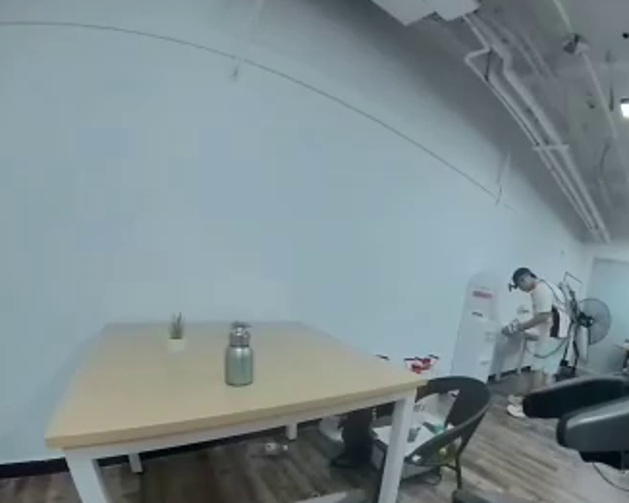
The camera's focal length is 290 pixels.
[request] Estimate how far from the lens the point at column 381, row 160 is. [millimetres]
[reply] 2151 mm
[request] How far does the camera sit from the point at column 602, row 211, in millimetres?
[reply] 4024 mm
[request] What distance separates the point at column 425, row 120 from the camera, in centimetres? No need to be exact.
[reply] 236 cm
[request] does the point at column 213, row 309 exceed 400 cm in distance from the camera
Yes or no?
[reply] No
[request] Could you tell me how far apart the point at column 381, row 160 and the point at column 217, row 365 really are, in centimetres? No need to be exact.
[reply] 179 cm
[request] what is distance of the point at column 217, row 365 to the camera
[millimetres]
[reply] 889 mm
